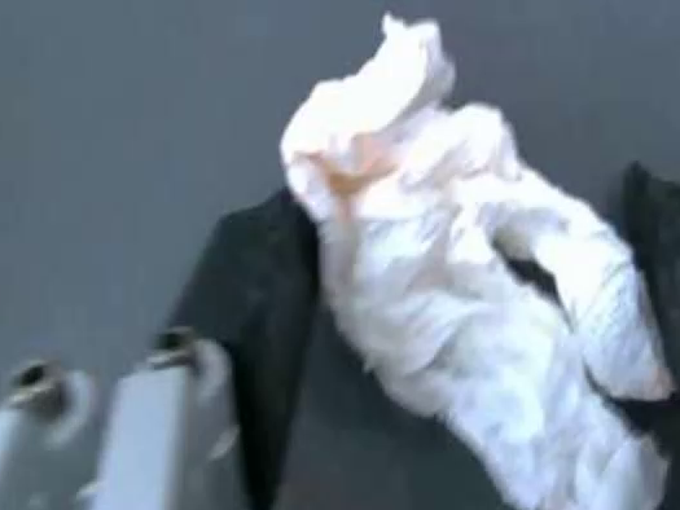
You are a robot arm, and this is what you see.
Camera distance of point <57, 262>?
128 millimetres
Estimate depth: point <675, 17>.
142 millimetres
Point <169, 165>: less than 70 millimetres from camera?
No
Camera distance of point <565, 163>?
128 millimetres
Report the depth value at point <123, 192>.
133 millimetres
